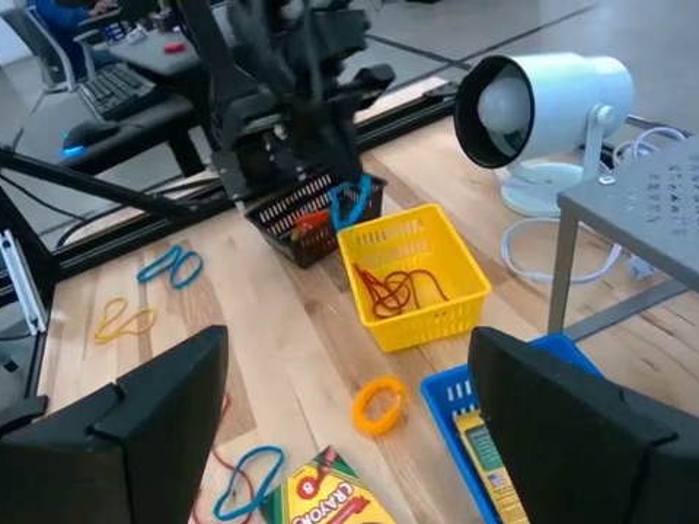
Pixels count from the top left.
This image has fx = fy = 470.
Q: Of the surface at (127, 383) and the surface at (108, 93), which one is farther from the camera? Format: JSON
A: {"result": "surface at (108, 93)"}
Q: what's the gap in depth from the surface at (401, 389) to the surface at (637, 149)
Answer in mm. Format: JSON
A: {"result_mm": 123}
Q: Say the depth of the surface at (632, 270). Answer in mm. Format: JSON
A: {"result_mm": 452}
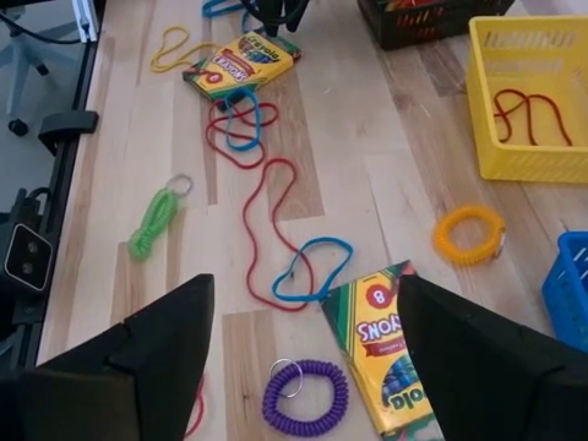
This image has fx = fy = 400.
Q: Of the surface at (134, 37) and the surface at (27, 223), which one is farther from the camera? Format: JSON
A: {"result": "surface at (134, 37)"}
Q: Say the depth of the surface at (277, 316). Answer in mm. Format: JSON
A: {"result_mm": 295}
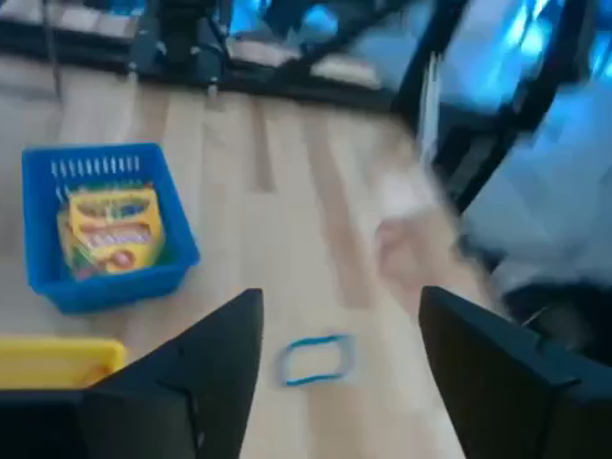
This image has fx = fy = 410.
Q: Of the surface at (128, 58) and the surface at (91, 349), which one is farther from the camera? Format: JSON
A: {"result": "surface at (128, 58)"}
Q: Say the depth of the surface at (404, 117). Answer in mm. Format: JSON
A: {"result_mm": 682}
